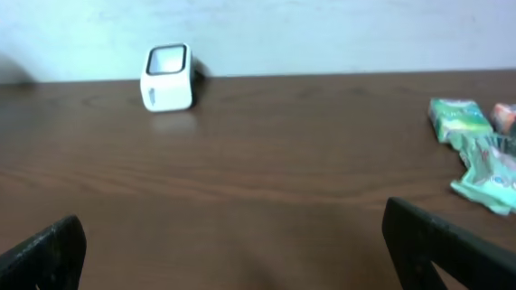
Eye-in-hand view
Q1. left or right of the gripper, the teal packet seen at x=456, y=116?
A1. right

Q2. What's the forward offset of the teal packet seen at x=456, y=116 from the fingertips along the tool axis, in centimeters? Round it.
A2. 27

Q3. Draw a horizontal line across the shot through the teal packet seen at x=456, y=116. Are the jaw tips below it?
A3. yes

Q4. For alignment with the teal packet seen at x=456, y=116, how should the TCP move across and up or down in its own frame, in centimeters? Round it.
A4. 29 right and 7 down

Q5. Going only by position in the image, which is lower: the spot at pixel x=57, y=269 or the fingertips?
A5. the spot at pixel x=57, y=269

